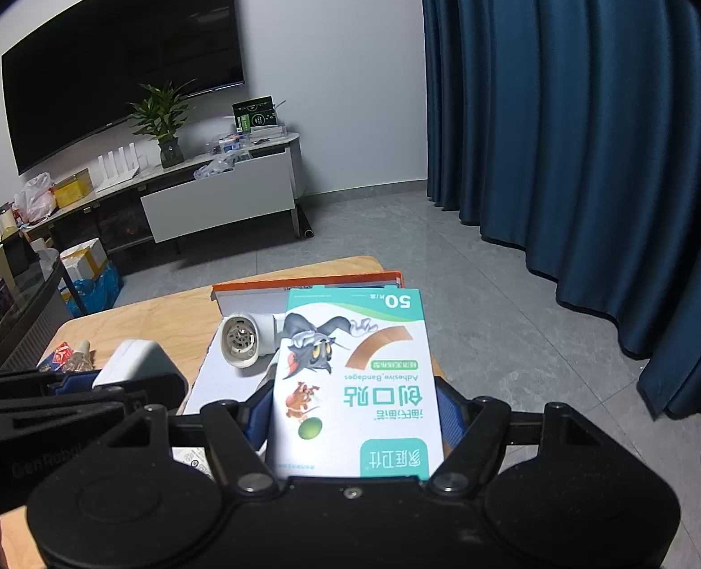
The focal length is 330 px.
How far apart are the spot at x=247, y=359 and the spot at x=503, y=298 in real space, point to point?
A: 63.1 inches
B: 36.6 inches
C: 108.8 inches
D: 187.5 inches
=> B
So how far away from us is the spot at x=556, y=339 in this picture?
A: 32.9 inches
B: 20.2 inches
=> A
depth of the spot at x=284, y=41
A: 79.0 inches
B: 50.3 inches
=> B
Tell me the distance between the camera and the spot at x=503, y=298.
A: 68.3 inches
B: 40.3 inches
C: 23.8 inches
D: 115.6 inches
=> B
Any idea how far the spot at x=116, y=366 is from the spot at x=321, y=212?
A: 32.5 inches
B: 65.5 inches
=> B
Find the distance between the spot at x=545, y=364 and the spot at x=284, y=41.
A: 131.8 inches
B: 67.1 inches
=> B
